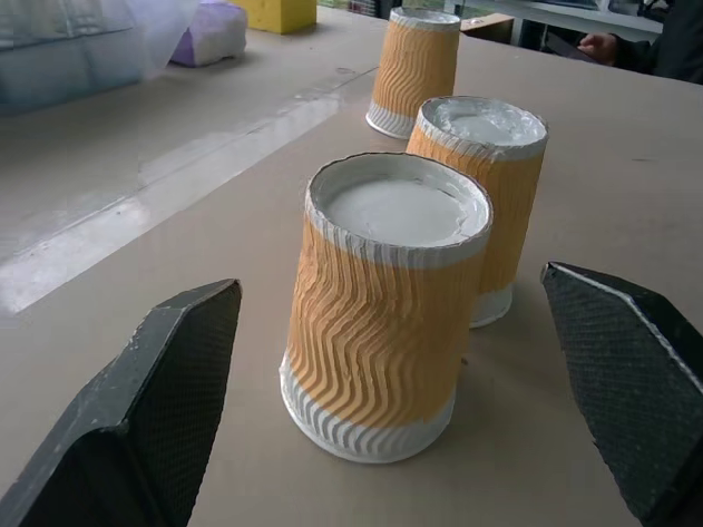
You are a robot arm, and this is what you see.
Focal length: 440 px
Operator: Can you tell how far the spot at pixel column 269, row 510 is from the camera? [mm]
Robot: Looks like 128 mm.
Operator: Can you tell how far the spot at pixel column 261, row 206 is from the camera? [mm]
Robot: Looks like 257 mm.
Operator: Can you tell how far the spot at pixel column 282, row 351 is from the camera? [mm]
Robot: Looks like 175 mm.
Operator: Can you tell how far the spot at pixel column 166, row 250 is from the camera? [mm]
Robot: Looks like 218 mm.
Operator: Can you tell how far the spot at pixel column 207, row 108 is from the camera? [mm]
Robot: Looks like 363 mm.
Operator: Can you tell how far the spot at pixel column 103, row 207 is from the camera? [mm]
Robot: Looks like 241 mm.
